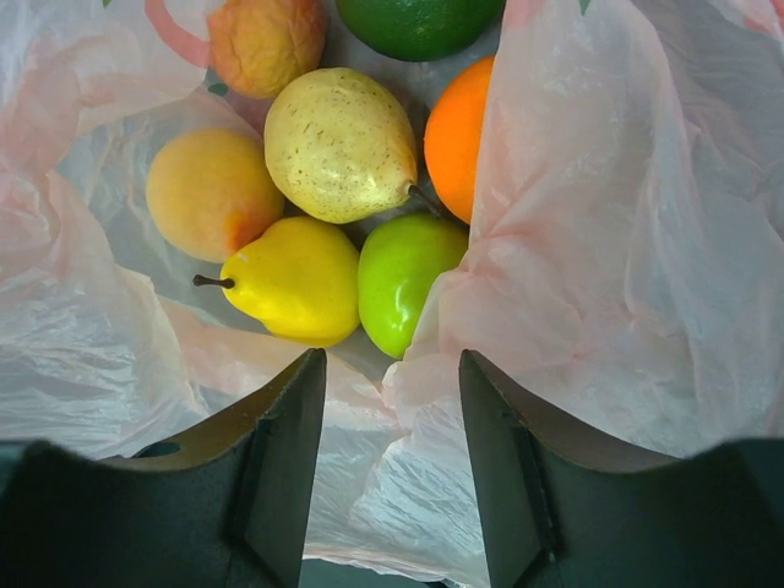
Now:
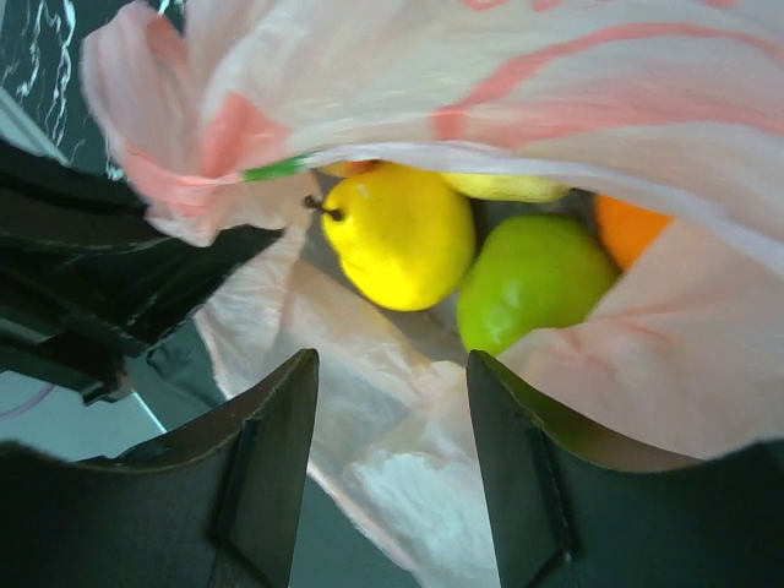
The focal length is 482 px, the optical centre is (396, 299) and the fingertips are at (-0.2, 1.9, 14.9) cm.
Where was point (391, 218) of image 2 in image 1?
[275, 268]
